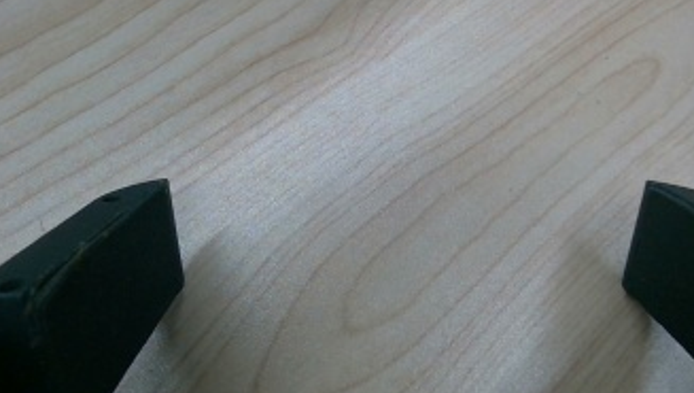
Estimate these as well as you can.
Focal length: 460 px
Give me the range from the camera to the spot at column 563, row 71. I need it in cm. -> 16.2
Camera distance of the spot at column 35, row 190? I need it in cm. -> 14.7
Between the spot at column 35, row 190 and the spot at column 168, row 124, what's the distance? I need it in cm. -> 4.5
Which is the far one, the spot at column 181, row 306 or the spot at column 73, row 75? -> spot at column 73, row 75
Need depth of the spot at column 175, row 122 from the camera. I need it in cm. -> 15.6
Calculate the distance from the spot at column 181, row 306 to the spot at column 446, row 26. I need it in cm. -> 13.3
